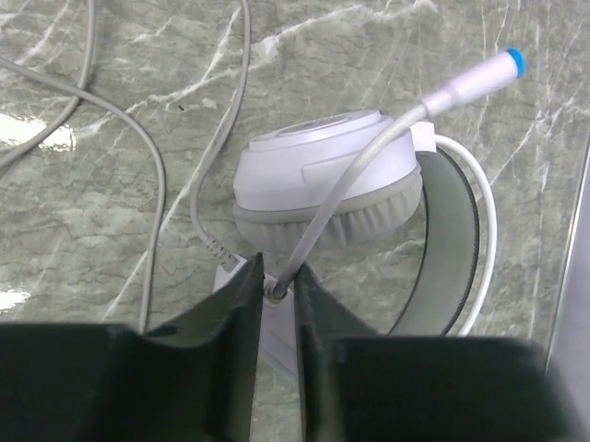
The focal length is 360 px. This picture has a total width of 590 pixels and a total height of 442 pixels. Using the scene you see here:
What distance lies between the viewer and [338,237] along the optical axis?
6.27 inches

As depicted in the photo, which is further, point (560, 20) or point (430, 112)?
point (560, 20)

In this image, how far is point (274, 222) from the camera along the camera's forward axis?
16.2 cm

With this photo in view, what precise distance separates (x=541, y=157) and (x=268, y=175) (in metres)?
0.332

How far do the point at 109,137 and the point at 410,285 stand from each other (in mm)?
250

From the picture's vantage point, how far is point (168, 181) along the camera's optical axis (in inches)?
8.53

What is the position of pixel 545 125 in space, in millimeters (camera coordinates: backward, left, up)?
(-356, -251, 98)

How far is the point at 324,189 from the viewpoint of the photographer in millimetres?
153

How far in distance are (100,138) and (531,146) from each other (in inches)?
14.75

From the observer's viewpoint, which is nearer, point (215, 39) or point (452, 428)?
point (452, 428)

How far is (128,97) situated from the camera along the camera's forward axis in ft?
0.665

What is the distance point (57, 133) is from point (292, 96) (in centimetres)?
14.1

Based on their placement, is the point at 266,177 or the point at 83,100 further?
the point at 83,100

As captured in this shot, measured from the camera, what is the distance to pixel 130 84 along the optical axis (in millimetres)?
203

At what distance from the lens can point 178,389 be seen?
0.050 meters

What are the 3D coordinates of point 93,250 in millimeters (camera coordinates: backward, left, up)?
(-204, 114, -16)

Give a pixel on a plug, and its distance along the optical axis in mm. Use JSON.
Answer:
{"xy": [479, 78], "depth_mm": 117}

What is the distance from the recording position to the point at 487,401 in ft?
0.095
